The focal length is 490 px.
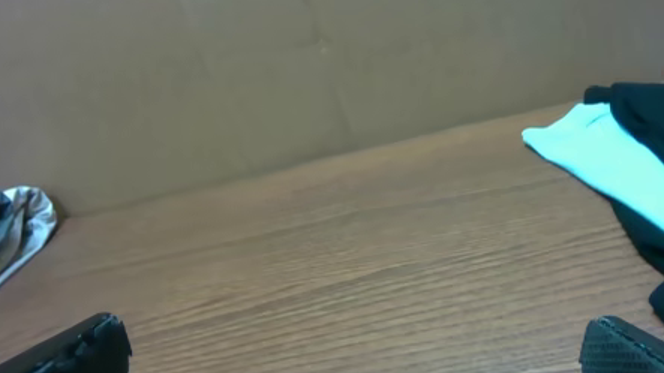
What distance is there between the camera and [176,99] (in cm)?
64.9

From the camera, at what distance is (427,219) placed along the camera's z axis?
459 mm

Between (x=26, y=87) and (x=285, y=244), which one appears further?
(x=26, y=87)

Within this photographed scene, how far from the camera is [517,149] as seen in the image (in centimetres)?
51.7

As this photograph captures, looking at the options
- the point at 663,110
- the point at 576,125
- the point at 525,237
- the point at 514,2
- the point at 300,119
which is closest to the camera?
the point at 525,237

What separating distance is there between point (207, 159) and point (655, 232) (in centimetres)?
54.3

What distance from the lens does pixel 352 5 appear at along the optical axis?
57.0 cm

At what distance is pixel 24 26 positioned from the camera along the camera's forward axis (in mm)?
617

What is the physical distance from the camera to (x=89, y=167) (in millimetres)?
716

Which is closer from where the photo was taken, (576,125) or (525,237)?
(525,237)

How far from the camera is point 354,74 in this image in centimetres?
61.1

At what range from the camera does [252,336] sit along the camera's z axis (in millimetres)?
396

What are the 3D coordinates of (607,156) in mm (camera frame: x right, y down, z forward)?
(255, -28, 436)

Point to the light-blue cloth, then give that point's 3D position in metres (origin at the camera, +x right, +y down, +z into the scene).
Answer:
(628,173), at (0.254, -0.012, 0.402)

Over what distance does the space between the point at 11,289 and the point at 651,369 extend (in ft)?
2.30

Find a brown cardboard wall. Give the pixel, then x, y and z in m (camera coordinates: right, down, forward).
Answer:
[330, 15], at (-0.001, -0.207, 0.579)

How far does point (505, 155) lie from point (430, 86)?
145 millimetres

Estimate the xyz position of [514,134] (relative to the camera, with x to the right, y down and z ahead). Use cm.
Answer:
(21.2, -6.1, 55.0)

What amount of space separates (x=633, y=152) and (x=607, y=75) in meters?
0.19
